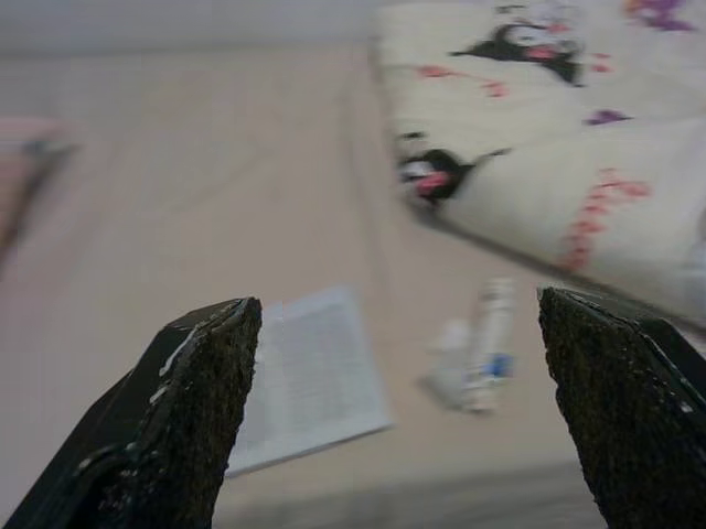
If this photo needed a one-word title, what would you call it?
Bedding
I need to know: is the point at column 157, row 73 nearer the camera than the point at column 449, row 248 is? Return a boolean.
False
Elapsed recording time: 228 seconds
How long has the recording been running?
228 seconds
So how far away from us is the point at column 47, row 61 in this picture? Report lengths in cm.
It's about 96 centimeters away.
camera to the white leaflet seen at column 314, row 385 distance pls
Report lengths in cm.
Approximately 43 centimeters.
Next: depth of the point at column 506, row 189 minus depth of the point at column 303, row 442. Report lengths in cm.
It's 7 centimeters farther away.
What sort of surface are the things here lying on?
They are lying on a pale pinkish-beige surface that looks like a fabric-covered bed.
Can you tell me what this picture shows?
A blurry view between two dark gripper fingers shows a folded white paper, a small white tube-like item with a blue patch, and white fabric printed with cartoon figures on a pale surface.
